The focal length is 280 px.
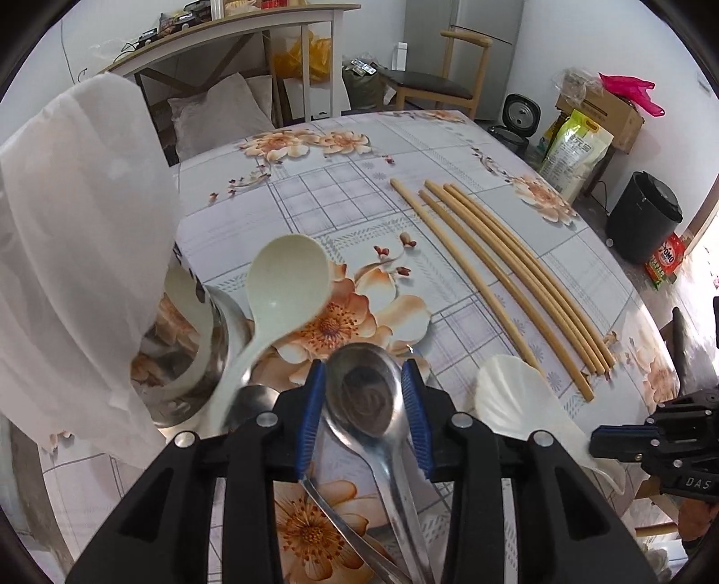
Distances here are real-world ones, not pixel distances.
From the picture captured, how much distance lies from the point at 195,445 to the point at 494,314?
190 mm

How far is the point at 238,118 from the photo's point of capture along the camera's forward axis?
0.992m

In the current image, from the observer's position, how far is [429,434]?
0.073 metres

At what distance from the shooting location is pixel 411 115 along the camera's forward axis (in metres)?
0.389

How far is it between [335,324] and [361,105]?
189.1cm

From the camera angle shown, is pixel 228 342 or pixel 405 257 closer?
pixel 228 342

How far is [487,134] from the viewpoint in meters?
0.382

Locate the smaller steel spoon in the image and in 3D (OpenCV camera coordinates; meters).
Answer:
(252, 404), at (-0.056, 0.053, 0.130)

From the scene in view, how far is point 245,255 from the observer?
0.202m

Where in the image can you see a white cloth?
(77, 252)

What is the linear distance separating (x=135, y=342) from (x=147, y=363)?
29mm

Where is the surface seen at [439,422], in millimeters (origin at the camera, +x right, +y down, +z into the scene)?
(25, 37, 78)

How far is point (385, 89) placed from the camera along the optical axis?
51.72 inches

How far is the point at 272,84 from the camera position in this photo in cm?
99.1

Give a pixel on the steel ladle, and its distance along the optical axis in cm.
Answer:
(366, 400), 12.5 cm

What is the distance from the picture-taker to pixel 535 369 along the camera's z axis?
158 mm

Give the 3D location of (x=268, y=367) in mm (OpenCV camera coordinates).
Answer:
(-55, 39, 155)

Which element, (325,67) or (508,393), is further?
(325,67)

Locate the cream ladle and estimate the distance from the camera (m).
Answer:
[288, 279], 0.167 m

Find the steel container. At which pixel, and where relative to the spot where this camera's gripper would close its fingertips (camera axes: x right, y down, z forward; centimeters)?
[216, 360], offset (-7.7, -0.4, 0.3)

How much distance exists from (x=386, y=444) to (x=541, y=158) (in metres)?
2.076

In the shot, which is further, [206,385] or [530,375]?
[530,375]
